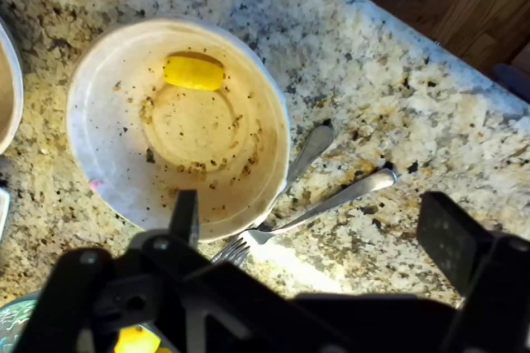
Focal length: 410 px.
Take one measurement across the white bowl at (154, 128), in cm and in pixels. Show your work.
Actual size: about 19.6 cm
Opposite edges: (67, 104), (289, 147)
Size in the image = sqrt((289 - 67)^2 + (147 - 104)^2) = 226 px
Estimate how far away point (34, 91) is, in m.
0.427
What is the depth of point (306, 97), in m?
0.368
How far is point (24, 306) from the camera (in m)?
0.431
